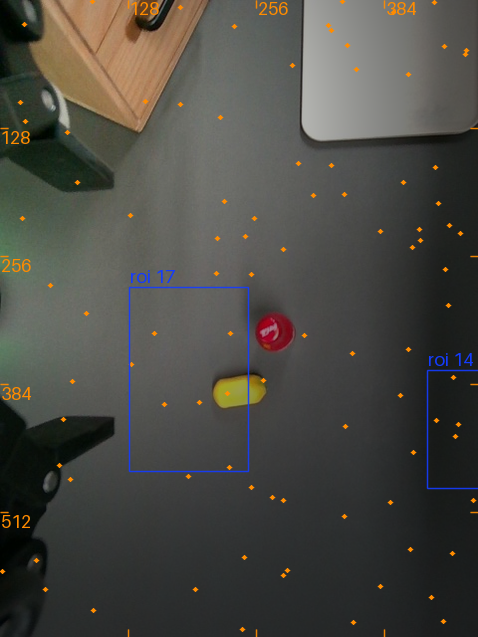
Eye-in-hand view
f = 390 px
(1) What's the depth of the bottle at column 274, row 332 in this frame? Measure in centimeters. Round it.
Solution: 43cm
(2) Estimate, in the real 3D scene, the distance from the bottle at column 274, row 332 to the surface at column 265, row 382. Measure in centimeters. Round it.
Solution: 20cm
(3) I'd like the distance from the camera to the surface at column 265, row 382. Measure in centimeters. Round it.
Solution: 61cm
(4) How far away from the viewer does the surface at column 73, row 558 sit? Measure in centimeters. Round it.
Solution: 66cm
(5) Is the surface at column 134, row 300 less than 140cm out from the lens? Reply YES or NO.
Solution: YES
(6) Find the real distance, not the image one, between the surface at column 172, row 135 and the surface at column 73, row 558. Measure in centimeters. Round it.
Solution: 75cm
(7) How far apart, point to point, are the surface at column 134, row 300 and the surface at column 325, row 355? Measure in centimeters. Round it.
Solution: 33cm
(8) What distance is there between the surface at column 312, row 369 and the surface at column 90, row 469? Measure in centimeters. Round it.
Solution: 42cm
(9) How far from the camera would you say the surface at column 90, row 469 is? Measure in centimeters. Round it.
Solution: 66cm
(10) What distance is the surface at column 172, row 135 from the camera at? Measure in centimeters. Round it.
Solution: 65cm
